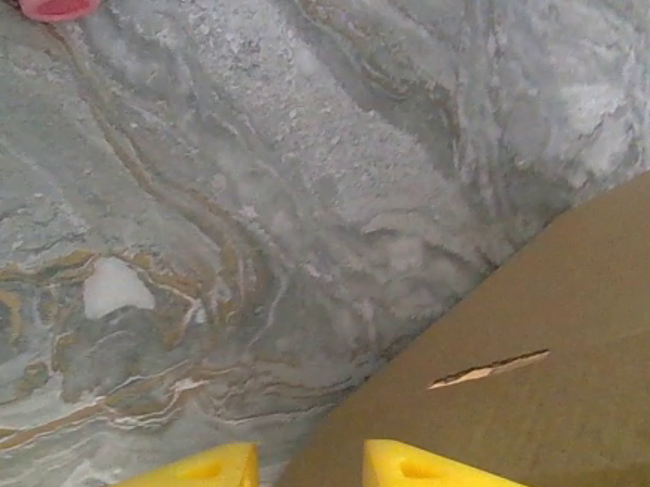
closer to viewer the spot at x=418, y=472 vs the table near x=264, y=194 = the spot at x=418, y=472
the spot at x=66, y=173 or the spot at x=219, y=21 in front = the spot at x=66, y=173
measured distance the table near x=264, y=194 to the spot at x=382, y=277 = 65 mm
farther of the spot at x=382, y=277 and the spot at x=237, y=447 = the spot at x=382, y=277
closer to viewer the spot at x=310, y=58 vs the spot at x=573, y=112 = the spot at x=310, y=58
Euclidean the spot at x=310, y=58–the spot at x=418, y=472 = 200 mm
